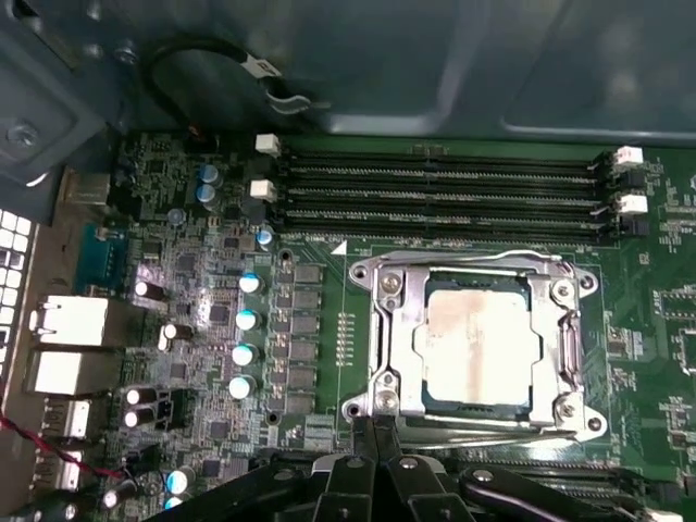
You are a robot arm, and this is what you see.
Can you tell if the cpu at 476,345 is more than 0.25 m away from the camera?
No.

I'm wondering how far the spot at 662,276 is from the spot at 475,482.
0.135 m.

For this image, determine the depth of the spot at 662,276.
0.180 m.

